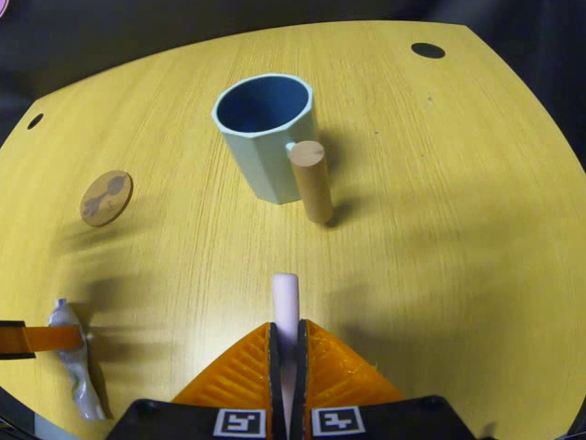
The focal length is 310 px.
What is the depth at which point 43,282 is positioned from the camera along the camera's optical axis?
26.2cm

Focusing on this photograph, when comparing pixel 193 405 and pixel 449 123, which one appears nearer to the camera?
pixel 193 405

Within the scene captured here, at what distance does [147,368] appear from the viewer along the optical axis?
0.208m

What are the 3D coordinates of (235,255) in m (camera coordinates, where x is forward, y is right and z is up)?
(0.250, -0.048, -0.035)

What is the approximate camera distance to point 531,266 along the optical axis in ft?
0.637

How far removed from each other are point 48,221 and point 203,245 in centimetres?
25.8

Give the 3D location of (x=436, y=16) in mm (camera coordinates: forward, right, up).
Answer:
(421, 303, 470)

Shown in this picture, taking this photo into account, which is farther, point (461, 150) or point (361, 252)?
point (461, 150)

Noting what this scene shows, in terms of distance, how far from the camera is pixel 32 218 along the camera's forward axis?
1.027 ft

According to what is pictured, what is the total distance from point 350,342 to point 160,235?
204 mm

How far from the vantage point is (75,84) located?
50.3cm

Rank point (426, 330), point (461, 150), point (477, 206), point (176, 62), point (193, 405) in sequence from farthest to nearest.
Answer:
1. point (176, 62)
2. point (461, 150)
3. point (477, 206)
4. point (426, 330)
5. point (193, 405)

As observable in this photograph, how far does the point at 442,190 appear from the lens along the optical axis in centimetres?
24.3

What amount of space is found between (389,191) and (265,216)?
0.370 feet

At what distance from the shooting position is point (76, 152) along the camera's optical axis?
36.4 centimetres

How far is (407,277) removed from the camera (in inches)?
8.46

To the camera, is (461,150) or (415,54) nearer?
(461,150)

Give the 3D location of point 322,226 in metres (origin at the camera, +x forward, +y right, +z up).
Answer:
(0.249, 0.025, -0.006)

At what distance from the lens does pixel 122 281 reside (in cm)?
25.2

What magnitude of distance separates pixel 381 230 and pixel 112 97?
0.511m

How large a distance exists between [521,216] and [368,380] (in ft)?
0.762

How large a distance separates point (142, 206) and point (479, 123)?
39.0 centimetres

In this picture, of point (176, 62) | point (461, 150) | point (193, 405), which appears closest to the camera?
point (193, 405)
